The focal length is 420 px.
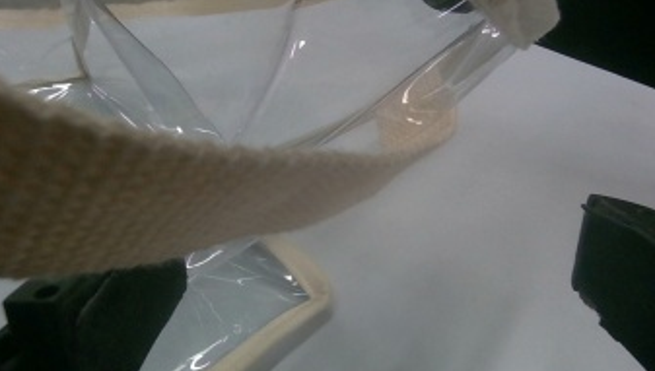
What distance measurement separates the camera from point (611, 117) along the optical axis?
410mm

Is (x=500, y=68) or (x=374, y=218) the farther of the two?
(x=500, y=68)

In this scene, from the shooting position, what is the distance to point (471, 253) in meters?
0.222

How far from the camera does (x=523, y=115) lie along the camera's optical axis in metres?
0.373

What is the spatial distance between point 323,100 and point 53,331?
288 millimetres

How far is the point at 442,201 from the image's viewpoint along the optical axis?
0.253 metres

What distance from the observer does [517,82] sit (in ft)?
1.429

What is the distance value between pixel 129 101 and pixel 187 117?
0.040m

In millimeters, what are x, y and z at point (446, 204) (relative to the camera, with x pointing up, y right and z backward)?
(-12, 71, -250)

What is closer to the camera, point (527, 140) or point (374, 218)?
point (374, 218)

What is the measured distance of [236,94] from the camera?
0.313 meters

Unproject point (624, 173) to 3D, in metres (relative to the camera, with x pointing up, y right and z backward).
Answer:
(0.009, 0.232, -0.322)

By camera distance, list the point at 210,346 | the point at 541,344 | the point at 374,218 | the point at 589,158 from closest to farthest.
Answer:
the point at 210,346, the point at 541,344, the point at 374,218, the point at 589,158

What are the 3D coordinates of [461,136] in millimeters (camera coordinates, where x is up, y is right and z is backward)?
(37, 103, -320)

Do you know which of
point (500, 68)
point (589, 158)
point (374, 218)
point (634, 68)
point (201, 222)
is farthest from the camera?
point (634, 68)

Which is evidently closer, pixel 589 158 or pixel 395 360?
pixel 395 360

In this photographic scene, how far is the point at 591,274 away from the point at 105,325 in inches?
3.45

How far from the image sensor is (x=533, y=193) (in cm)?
27.7

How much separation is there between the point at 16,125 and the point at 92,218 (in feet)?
0.036

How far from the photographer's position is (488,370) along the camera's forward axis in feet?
0.555

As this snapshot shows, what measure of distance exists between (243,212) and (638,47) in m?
0.720

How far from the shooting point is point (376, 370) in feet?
0.529

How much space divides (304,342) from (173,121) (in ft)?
0.566
